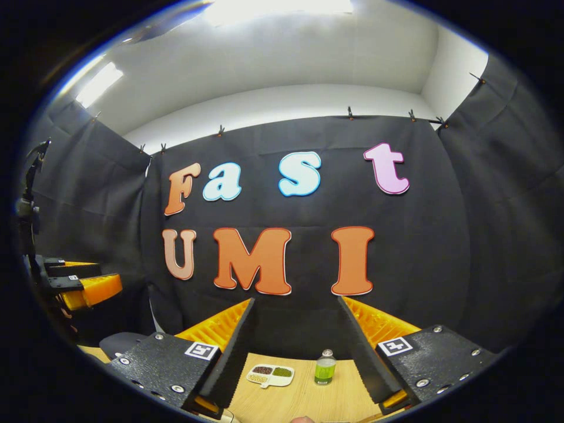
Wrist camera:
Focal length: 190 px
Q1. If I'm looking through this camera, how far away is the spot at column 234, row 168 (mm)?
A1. Around 879 mm

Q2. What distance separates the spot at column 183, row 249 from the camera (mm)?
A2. Around 843 mm

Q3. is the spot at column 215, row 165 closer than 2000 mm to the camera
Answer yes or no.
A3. Yes

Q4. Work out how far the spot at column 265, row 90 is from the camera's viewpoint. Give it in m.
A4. Around 1.487 m

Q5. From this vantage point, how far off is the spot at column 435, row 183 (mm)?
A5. Around 609 mm

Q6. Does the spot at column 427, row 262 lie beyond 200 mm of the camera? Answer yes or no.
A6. Yes

